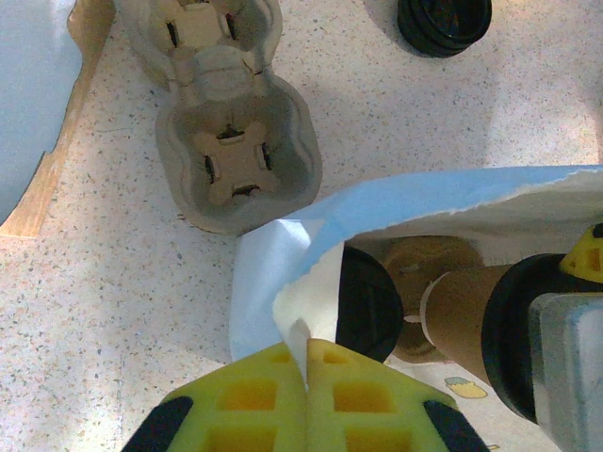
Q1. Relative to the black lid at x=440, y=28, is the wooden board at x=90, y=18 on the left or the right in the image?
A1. left

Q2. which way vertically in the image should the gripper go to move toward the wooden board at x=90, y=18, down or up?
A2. up

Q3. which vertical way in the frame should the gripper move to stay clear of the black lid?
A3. down

